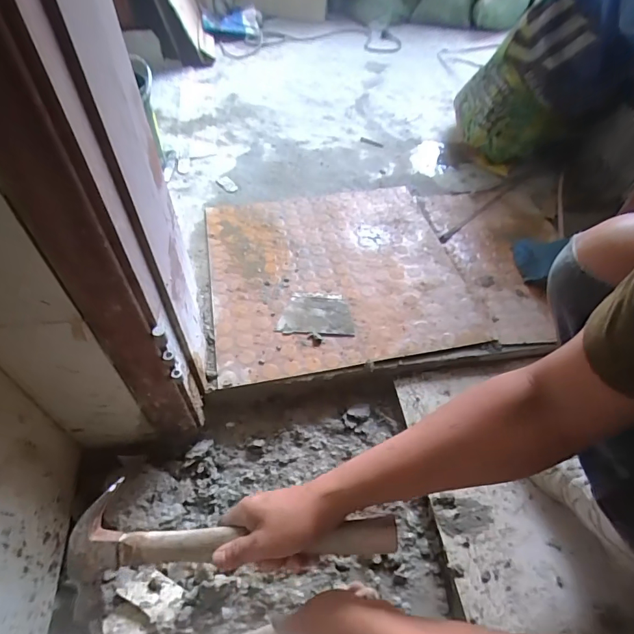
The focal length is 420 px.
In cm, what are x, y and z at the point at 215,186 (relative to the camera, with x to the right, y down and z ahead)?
(-25.1, -32.3, 104.0)

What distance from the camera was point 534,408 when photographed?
36.6 centimetres

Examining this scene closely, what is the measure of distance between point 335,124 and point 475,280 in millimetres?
693

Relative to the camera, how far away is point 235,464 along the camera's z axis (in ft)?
2.219

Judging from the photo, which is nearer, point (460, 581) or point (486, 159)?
point (460, 581)

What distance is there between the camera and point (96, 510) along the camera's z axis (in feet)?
1.375

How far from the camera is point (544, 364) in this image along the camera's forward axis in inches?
14.61

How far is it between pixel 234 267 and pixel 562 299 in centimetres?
60.6

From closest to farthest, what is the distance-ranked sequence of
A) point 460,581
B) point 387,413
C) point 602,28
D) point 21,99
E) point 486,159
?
point 21,99
point 460,581
point 387,413
point 602,28
point 486,159

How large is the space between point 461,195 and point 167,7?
103.2 centimetres

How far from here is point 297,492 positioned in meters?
0.404

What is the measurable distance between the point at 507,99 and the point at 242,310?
81.1 cm

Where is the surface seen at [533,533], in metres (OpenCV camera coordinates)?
(0.297, 0.297, 0.577)

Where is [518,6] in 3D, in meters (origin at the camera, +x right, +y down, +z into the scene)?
(0.946, -1.460, 1.981)

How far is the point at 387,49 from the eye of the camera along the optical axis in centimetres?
159.1

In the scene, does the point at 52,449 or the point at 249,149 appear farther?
the point at 249,149

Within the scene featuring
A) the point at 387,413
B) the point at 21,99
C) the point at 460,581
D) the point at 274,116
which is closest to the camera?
the point at 21,99

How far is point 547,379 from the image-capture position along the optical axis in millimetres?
365

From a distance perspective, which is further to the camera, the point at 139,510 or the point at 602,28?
the point at 602,28

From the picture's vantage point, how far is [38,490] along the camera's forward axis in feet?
1.765

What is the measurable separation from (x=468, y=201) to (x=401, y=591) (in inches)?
32.83

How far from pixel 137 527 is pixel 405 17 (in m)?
2.111

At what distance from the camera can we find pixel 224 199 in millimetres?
1008
